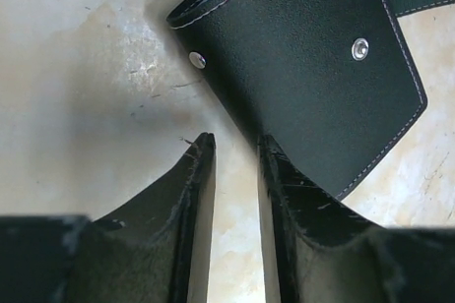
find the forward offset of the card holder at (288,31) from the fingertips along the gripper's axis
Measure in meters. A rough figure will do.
0.03 meters
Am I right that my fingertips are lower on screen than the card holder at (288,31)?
Yes
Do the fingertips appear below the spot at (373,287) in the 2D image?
No
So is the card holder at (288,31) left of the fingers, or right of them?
Right
